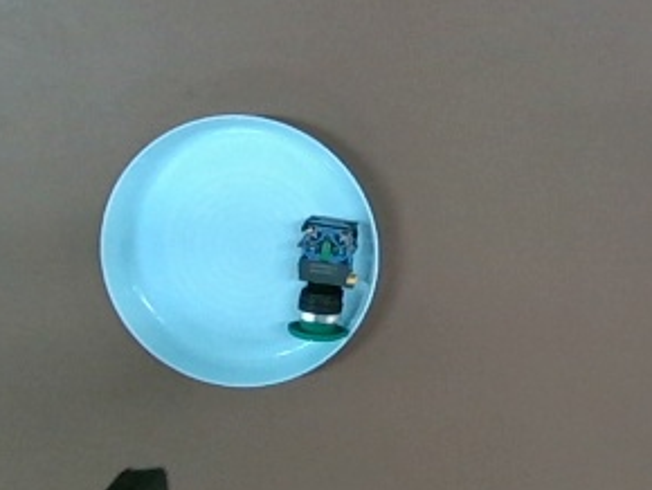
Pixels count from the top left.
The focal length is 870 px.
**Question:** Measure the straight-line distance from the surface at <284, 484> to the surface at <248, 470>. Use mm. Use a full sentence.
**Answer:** Measured in 3D, the distance from the surface at <284, 484> to the surface at <248, 470> is 27 mm.

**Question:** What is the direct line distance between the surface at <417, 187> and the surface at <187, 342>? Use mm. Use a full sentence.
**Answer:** A straight line from the surface at <417, 187> to the surface at <187, 342> would be 191 mm long.

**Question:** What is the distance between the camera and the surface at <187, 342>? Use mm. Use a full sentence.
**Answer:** From where the picture was taken, the surface at <187, 342> is about 637 mm away.

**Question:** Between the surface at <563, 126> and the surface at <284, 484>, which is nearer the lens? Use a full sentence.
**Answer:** Of the surface at <563, 126> and the surface at <284, 484>, the one nearer the lens is the surface at <563, 126>.

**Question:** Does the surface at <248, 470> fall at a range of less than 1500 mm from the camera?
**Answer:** yes

